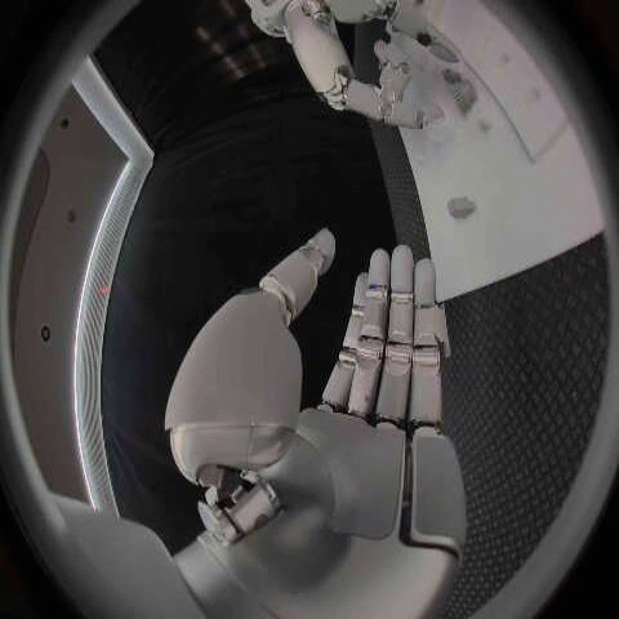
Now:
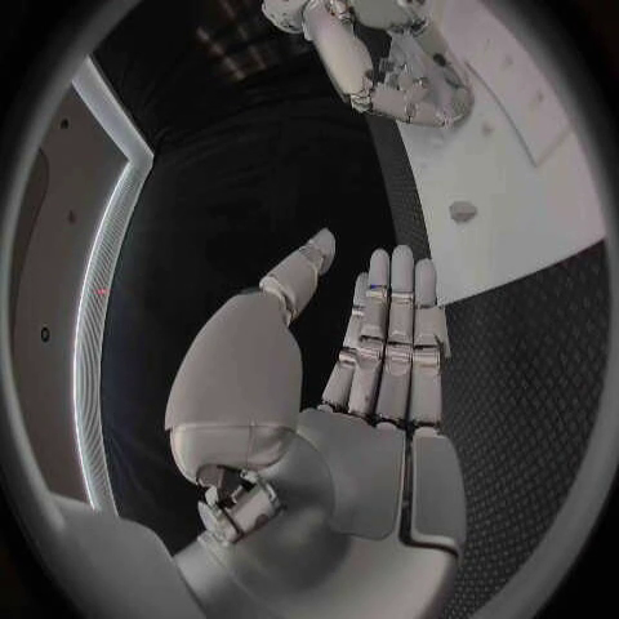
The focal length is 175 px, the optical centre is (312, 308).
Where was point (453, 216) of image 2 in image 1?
[451, 212]
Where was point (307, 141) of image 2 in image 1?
[307, 141]
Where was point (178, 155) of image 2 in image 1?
[178, 155]
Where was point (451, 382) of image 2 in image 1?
[451, 378]
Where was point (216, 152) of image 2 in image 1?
[216, 152]
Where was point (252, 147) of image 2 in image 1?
[252, 147]
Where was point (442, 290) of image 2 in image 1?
[442, 289]
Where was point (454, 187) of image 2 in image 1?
[453, 184]
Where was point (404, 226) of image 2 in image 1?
[404, 224]
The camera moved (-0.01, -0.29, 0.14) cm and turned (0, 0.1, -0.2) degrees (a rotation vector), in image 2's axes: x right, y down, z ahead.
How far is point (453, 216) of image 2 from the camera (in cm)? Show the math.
Same point in image 1: (451, 212)
Lens distortion: too large to triangulate
Estimated depth ≈ 12.4 cm
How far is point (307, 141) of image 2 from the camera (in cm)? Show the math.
Same point in image 1: (307, 141)
Lens distortion: small
With the camera's turn undone = (307, 141) rotated by (0, -0.1, 0.2) degrees = (307, 141)
Parallax in x = 307 − 307 = 0 px, too small to triangulate
Estimated depth ≈ 75.2 cm
